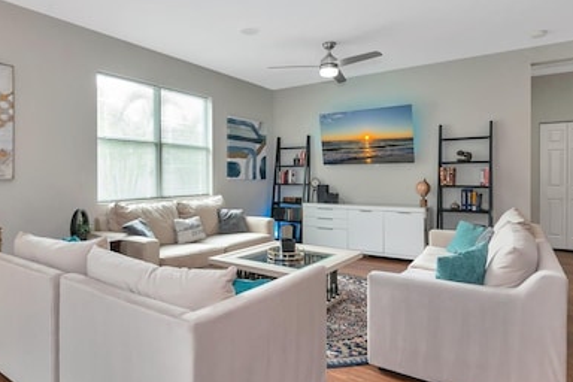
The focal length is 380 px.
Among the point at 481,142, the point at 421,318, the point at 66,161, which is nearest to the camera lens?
the point at 421,318

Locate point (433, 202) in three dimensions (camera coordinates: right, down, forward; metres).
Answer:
(2.03, 0.14, 5.49)

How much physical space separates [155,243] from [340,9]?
273 cm

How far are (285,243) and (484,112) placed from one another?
3443 mm

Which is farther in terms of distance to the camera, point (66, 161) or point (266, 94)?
point (266, 94)

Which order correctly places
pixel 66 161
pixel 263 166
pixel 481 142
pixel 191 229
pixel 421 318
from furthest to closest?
pixel 263 166
pixel 481 142
pixel 191 229
pixel 66 161
pixel 421 318

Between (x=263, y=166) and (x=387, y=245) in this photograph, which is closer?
(x=387, y=245)

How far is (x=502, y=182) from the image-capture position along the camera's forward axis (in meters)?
5.08

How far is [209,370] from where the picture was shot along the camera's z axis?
1340 millimetres

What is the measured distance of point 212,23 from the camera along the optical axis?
3.61 metres

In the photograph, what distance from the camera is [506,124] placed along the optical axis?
5008 mm

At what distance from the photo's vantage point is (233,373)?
145 centimetres

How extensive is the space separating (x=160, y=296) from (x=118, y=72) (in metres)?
3.35

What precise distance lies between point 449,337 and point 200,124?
416 centimetres

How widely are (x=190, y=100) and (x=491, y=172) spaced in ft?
13.4

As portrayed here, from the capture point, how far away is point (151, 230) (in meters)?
4.02

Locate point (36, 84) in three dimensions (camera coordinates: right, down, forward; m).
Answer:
(-2.33, -0.99, 3.31)

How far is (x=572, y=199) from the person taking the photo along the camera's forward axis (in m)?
6.13

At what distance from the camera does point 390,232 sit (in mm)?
5323

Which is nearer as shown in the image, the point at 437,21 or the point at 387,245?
the point at 437,21

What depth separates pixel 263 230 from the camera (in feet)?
16.4

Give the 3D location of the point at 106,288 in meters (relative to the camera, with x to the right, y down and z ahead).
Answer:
(-0.80, 0.43, 1.64)

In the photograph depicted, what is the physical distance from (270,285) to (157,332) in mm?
534
